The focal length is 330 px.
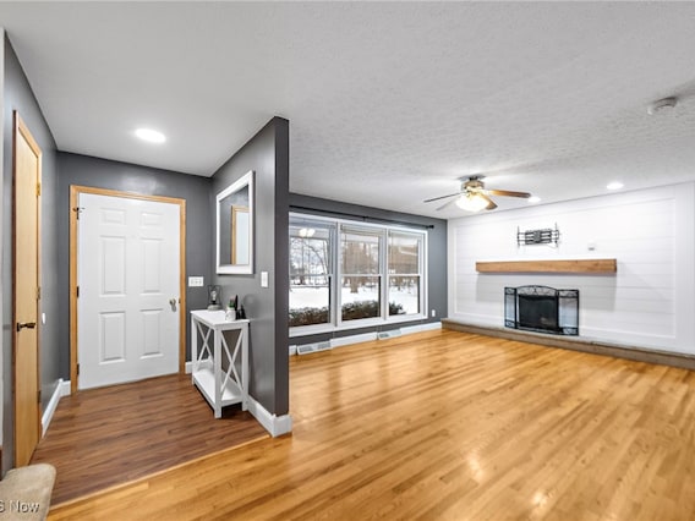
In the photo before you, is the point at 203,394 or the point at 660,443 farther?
the point at 203,394

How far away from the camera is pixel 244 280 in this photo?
3144 mm

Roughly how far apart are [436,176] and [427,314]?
11.7 feet

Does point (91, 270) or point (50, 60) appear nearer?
point (50, 60)

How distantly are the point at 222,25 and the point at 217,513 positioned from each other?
2426mm

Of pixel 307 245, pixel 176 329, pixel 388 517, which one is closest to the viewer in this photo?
pixel 388 517

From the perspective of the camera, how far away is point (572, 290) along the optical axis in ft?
17.4

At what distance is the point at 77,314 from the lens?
338 cm

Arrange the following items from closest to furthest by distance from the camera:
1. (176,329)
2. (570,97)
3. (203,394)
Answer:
(570,97), (203,394), (176,329)

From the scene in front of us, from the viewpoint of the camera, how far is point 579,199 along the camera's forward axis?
5.22m

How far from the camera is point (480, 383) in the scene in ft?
11.6

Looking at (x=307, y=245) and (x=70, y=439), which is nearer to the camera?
(x=70, y=439)

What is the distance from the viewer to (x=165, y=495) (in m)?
1.84

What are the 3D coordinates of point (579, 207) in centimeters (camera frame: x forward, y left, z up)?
(522, -386, 88)

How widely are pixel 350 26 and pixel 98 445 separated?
311 cm

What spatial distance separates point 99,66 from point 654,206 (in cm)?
633

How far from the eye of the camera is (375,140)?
2974 mm

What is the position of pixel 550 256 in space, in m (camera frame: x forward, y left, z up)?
(5.59, -3.59, 0.07)

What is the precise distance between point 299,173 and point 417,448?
3138mm

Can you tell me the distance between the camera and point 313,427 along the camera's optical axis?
261cm

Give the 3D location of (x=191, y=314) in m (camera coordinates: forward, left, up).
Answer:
(3.78, 1.76, -0.62)

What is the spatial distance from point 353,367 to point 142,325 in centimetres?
248

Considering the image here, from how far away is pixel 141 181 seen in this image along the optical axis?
3.74m
